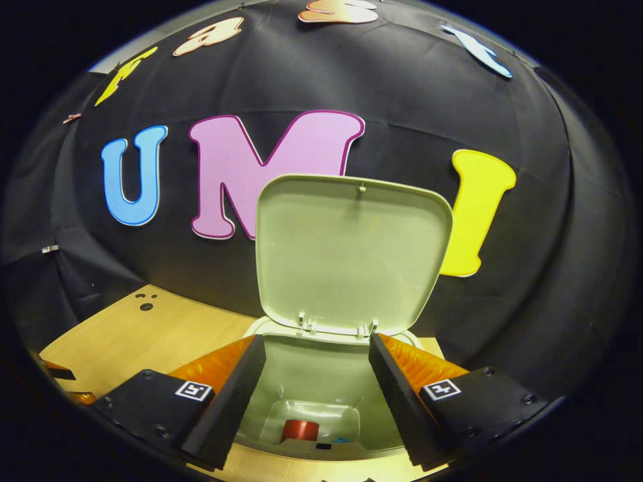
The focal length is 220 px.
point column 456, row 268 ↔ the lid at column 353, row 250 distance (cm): 33.1
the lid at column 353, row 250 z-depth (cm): 19.6
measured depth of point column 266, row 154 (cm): 34.8
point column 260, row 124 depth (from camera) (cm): 32.6
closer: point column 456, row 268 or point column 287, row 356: point column 287, row 356
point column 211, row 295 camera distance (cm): 58.7
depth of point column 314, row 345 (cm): 23.9
